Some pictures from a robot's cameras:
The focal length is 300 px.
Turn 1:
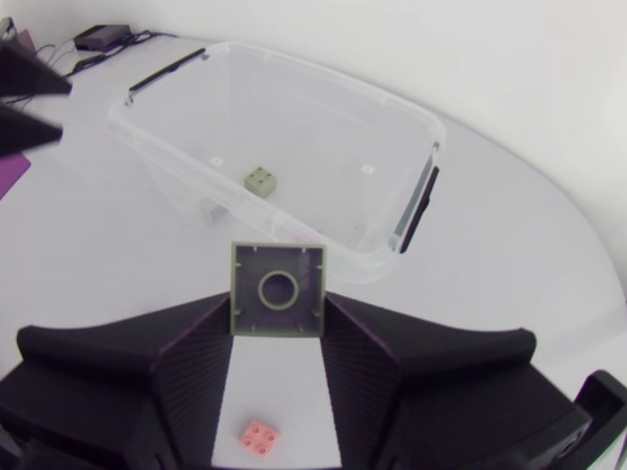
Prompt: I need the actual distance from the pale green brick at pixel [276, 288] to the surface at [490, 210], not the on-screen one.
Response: 47.2 cm

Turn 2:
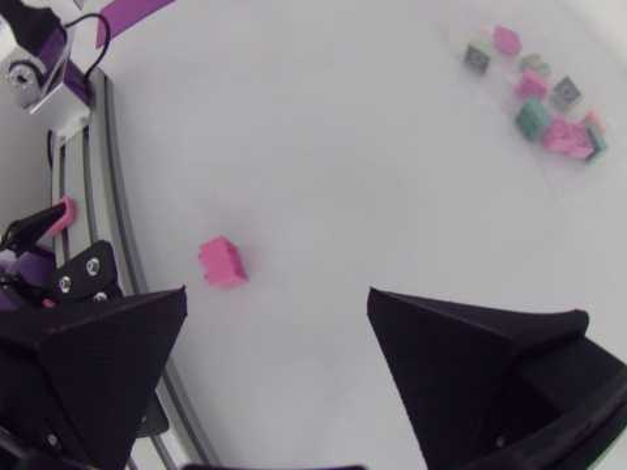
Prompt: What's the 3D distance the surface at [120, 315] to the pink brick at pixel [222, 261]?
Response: 14.1 cm

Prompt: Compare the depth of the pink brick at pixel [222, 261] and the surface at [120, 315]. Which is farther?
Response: the pink brick at pixel [222, 261]

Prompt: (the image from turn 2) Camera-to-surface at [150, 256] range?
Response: 23.6 cm

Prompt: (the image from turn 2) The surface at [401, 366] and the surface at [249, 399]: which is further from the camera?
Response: the surface at [249, 399]

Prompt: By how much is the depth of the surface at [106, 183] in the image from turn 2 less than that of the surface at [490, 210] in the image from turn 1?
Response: 21.9 cm

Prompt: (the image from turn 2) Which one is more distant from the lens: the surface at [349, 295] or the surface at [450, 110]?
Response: the surface at [450, 110]

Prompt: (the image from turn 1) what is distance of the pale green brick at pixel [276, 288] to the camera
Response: 9.8 cm

